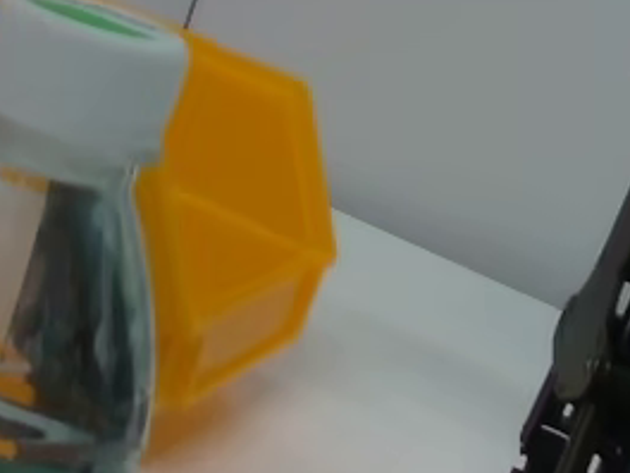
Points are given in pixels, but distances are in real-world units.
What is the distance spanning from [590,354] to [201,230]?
193 mm

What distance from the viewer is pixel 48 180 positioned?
0.722 feet

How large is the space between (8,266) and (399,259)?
24.24 inches

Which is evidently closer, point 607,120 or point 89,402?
point 89,402

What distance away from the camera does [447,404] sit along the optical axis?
637mm

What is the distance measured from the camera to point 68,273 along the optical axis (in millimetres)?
224

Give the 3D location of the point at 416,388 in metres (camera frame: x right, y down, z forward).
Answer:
(0.044, 0.066, 0.643)

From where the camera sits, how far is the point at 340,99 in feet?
2.995

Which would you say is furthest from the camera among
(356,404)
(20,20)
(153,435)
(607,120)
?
(607,120)

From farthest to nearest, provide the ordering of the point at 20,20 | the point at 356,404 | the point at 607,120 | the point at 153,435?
the point at 607,120 → the point at 356,404 → the point at 153,435 → the point at 20,20

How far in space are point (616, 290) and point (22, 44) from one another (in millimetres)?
260

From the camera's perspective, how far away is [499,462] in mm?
595

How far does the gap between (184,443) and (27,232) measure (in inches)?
12.03

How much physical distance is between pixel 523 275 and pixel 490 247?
27mm

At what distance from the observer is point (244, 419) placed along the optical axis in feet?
1.815

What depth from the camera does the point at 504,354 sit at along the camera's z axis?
72.6 centimetres

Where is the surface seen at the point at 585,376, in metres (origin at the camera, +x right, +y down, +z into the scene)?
(0.080, 0.041, 0.432)

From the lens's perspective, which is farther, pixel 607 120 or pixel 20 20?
pixel 607 120

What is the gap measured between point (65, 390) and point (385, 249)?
0.615 metres

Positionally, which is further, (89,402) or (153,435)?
(153,435)

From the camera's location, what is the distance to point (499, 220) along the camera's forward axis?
2.939 ft

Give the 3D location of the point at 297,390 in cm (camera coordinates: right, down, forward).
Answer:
(-0.7, 6.2, 59.5)

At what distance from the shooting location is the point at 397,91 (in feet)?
2.957
